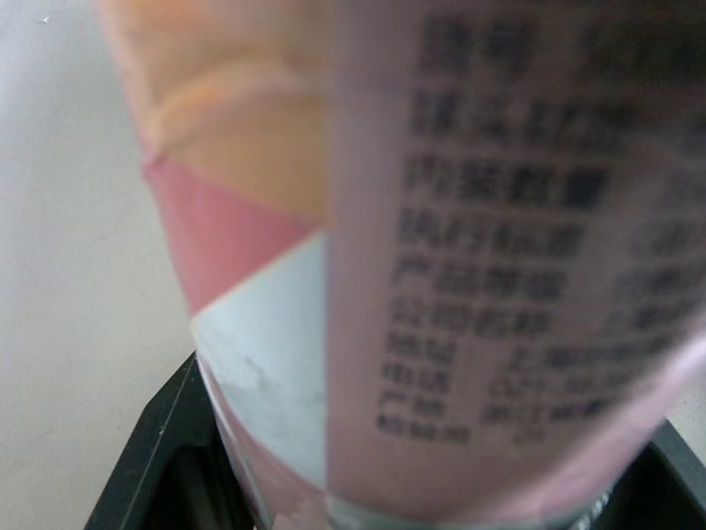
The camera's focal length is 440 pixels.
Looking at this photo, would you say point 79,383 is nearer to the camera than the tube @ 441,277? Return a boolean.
false
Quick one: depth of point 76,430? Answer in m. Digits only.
0.106
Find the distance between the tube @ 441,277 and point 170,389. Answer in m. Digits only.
0.044
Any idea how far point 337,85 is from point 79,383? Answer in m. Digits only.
0.106
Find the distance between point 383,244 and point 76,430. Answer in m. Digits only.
0.102
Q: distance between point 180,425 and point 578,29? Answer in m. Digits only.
0.067
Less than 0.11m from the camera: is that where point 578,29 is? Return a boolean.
true
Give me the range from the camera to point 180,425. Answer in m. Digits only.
0.059
